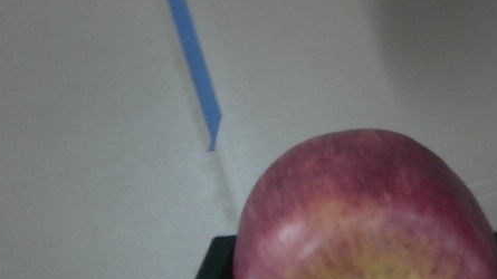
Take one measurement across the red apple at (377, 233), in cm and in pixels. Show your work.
Physical size ≈ 6.7 cm
Endpoints: (238, 233), (493, 233)
Size in pixels = 493 - 238 = 255 px
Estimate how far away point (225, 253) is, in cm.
13.9
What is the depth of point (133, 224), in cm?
30.7
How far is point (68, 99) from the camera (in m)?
0.296
